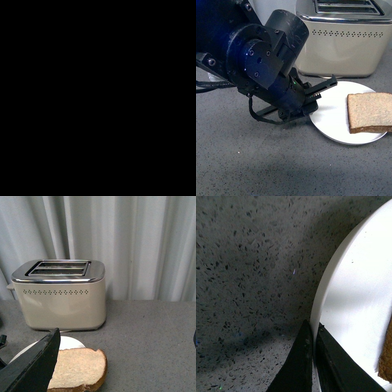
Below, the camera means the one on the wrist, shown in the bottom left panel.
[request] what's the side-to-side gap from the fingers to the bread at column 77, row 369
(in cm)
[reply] 7.3 cm left.
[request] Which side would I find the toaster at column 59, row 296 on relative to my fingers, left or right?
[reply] Left.
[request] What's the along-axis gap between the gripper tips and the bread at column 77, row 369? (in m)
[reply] Roughly 0.128 m.
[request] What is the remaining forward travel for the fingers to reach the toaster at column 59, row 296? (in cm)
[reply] Roughly 29.0 cm.
